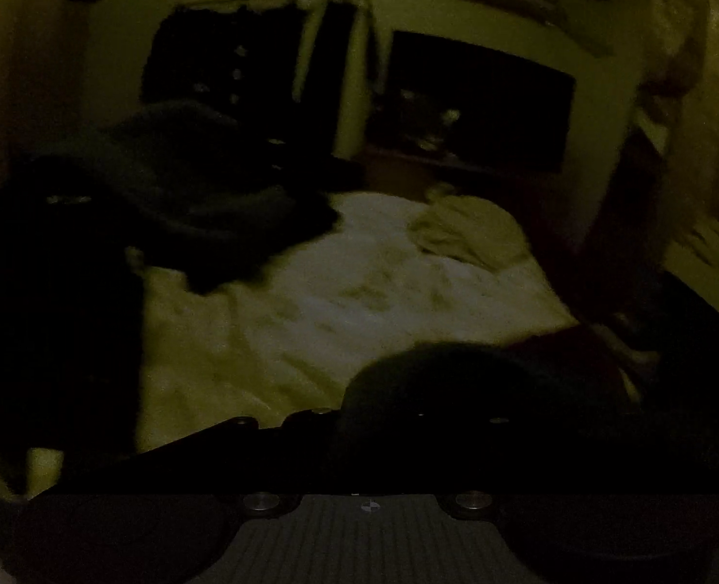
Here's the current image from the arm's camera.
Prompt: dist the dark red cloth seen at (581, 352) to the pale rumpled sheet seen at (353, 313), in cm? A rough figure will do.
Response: Around 31 centimetres, point to point.

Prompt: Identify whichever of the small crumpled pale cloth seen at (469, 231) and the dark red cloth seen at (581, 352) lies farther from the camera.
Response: The small crumpled pale cloth, I'd say.

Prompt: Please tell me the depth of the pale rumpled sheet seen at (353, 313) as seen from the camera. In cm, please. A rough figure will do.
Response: About 49 centimetres from the camera.

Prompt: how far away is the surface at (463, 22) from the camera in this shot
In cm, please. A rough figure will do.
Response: I'd estimate 163 centimetres.

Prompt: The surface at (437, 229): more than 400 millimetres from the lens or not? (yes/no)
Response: yes

